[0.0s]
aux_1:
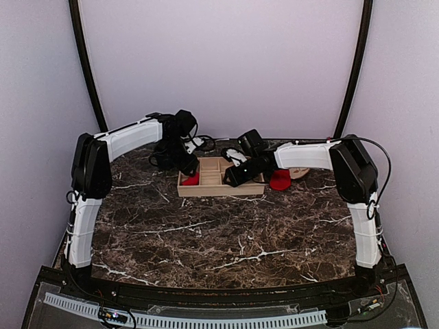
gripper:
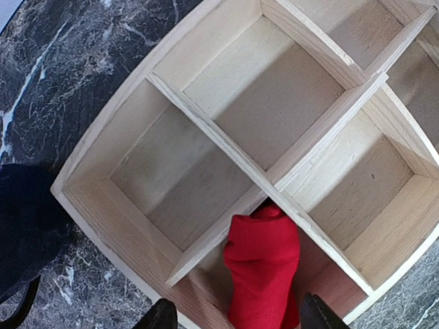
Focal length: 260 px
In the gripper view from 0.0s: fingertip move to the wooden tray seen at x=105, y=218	Left: 7 cm, up: 1 cm and forward: 4 cm
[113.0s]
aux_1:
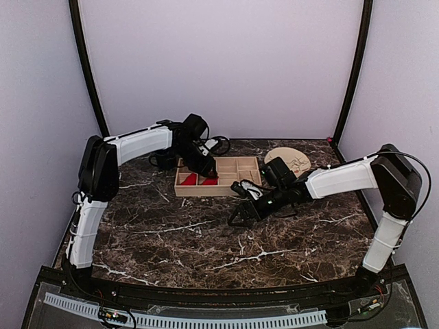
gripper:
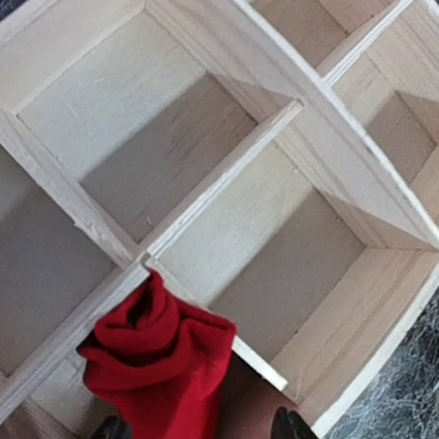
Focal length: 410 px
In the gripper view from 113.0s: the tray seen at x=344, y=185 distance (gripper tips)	11 cm
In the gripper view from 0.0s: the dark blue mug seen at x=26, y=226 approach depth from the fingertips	3 cm
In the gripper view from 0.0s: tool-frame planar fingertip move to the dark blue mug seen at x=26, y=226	Left: 13 cm and up: 1 cm
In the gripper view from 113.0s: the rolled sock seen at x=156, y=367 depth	11 cm
